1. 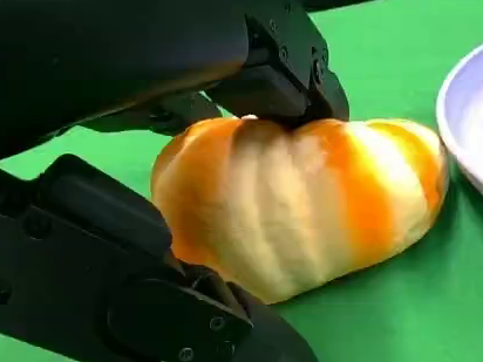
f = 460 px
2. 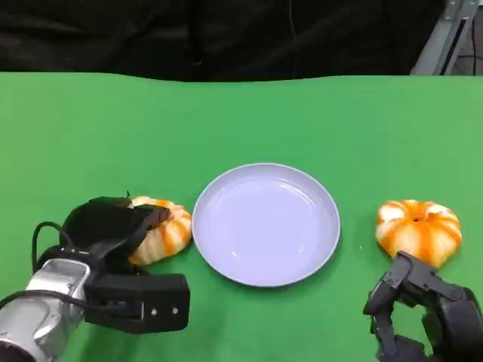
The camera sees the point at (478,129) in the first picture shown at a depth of 18.4 centimetres.
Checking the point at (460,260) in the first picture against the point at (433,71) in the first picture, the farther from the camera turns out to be the point at (433,71) in the first picture.
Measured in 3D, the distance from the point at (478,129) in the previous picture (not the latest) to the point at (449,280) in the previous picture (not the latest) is 7.8 centimetres.
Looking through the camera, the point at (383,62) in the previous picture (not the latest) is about 29.7 centimetres away.
